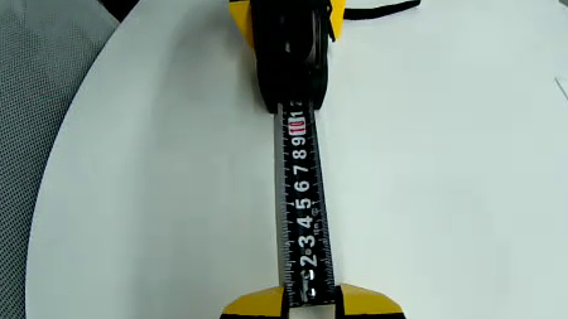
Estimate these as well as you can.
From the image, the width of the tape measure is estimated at twenty-three millimetres.
